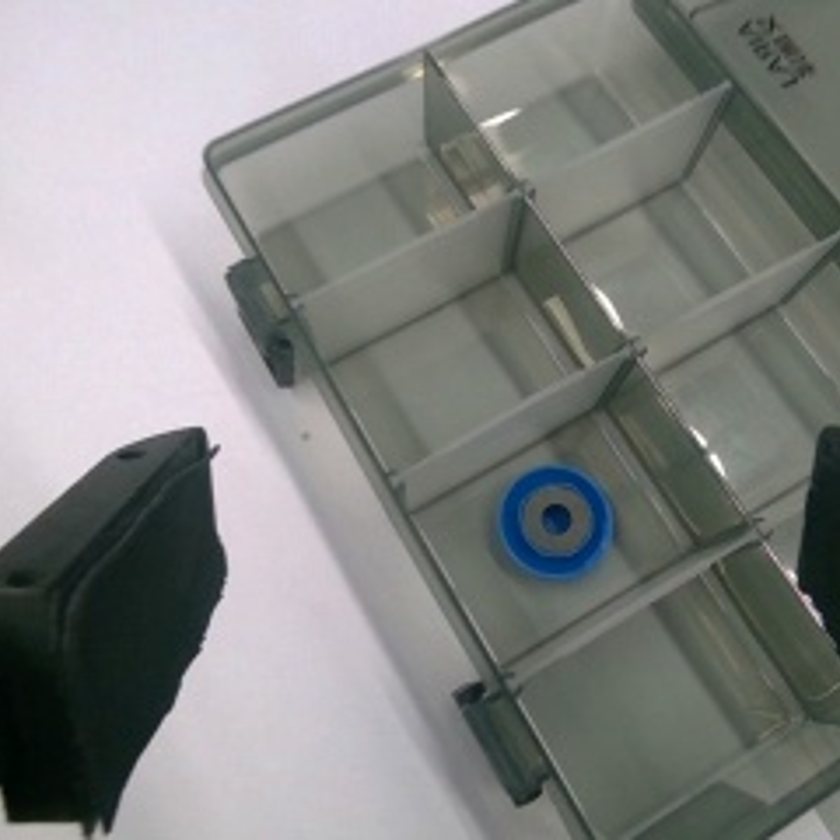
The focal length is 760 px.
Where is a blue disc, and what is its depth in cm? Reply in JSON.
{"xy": [558, 526], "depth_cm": 19.8}
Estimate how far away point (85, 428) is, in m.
0.211
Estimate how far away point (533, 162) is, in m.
0.235
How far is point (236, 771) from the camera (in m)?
0.186
